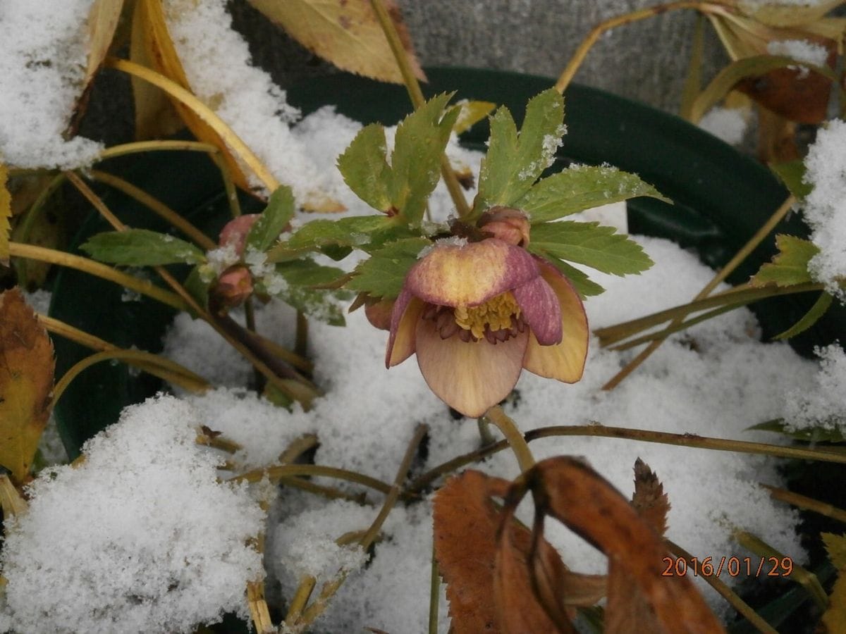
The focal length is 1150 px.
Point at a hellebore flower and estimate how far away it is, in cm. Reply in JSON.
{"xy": [486, 322], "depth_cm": 35.0}
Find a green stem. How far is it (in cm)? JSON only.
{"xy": [96, 272], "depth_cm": 41.0}
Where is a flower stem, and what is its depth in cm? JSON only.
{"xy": [371, 531], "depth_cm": 39.7}
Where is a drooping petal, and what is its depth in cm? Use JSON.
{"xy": [469, 271], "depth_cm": 31.5}
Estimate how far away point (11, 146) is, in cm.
41.2
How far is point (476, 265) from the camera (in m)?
0.32
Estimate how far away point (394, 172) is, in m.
0.35
